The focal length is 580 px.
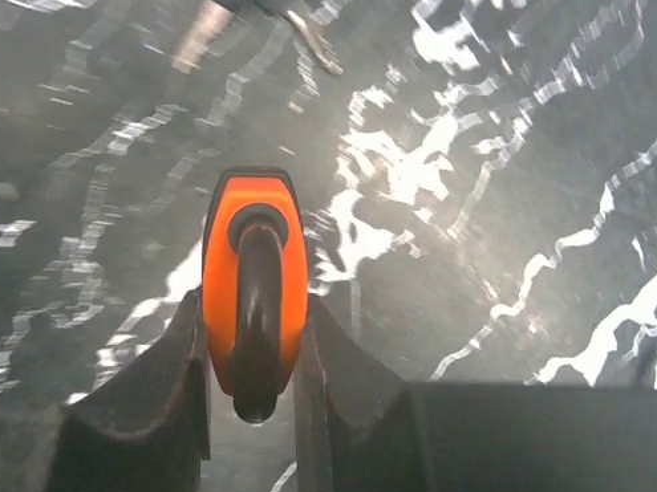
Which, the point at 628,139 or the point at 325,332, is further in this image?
the point at 628,139

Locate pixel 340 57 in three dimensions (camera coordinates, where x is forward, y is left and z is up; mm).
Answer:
(232, -4, 76)

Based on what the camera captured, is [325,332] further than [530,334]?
No

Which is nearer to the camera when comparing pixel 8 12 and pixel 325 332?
pixel 325 332

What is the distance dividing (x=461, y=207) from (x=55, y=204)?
17.0 cm

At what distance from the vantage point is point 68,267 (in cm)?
23.8

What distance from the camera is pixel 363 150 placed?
23.4 centimetres

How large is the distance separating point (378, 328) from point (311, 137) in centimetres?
8.2

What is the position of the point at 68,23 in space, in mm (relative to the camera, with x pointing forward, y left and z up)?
(234, 112, 96)

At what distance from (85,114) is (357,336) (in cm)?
14.8

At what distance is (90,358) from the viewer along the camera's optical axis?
0.239 meters

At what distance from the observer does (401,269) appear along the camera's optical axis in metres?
0.235

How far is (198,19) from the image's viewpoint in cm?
23.3

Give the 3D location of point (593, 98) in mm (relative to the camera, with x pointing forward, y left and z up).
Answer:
(231, -102, 57)

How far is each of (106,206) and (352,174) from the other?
4.11 inches

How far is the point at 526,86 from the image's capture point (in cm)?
23.1

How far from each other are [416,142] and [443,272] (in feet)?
0.173

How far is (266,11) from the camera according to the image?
232 mm

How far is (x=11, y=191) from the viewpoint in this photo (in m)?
0.237

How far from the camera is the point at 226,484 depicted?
0.240m

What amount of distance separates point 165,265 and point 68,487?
0.682 ft
